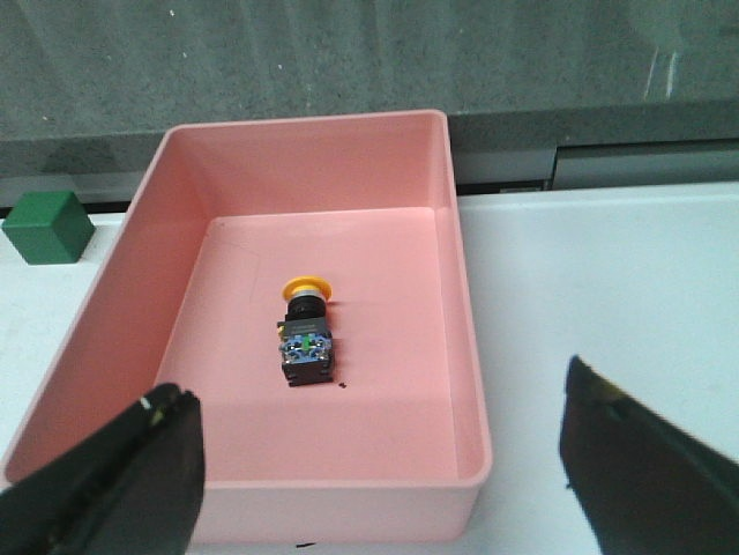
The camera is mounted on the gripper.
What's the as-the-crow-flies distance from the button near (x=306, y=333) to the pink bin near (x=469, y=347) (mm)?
Roughly 143mm.

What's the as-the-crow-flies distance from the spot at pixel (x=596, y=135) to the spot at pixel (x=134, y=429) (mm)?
Roughly 486mm.

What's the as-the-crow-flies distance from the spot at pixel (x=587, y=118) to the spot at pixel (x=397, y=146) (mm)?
Roughly 161mm.

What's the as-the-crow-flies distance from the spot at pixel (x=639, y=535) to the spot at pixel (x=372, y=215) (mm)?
Roughly 454mm.

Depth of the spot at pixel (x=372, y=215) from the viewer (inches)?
20.9in or so.

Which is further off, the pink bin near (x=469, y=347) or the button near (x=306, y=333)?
The farther one is the button.

